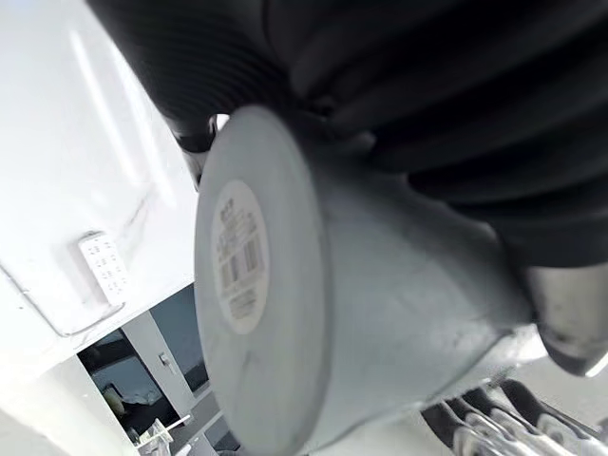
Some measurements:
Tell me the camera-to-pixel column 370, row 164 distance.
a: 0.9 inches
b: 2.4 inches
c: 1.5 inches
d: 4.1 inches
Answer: b
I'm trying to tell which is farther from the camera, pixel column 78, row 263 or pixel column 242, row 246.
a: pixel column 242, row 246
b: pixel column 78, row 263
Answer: b
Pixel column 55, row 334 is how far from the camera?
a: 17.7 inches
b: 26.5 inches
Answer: b
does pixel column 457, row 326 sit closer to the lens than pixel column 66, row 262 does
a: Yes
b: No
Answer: a
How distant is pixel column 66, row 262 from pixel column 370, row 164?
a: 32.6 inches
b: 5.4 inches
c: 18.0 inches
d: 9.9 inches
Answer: a
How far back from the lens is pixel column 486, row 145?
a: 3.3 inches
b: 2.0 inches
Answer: b
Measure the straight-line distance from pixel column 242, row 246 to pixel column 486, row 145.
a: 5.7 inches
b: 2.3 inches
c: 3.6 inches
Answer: b
